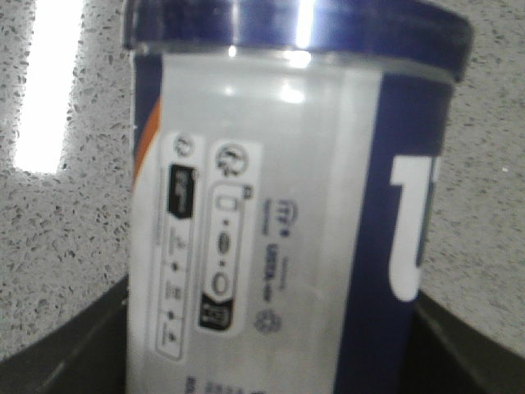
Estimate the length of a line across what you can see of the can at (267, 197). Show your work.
Physical span ≈ 6.0 cm
Opposite edges: (133, 197), (431, 197)
Apparent span = 431 − 133 = 298 px
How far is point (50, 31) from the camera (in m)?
0.167
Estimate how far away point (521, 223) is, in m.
0.251
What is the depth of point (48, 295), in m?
0.178
